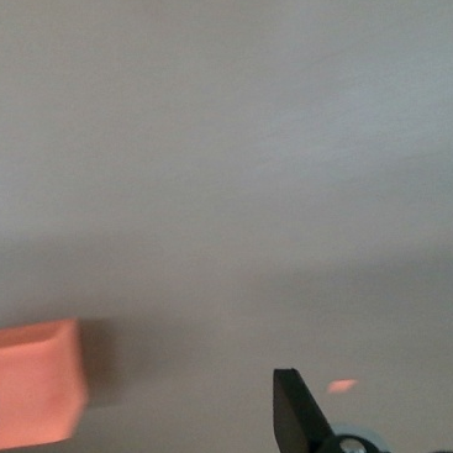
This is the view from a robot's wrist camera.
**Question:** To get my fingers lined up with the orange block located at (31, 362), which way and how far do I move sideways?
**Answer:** left 0.072m

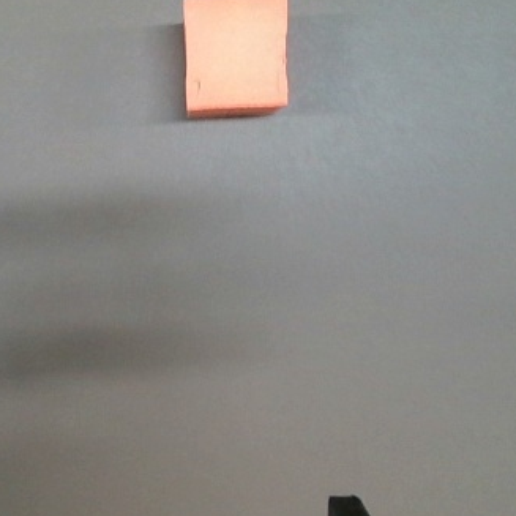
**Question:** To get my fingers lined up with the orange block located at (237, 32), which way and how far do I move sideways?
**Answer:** right 0.042m

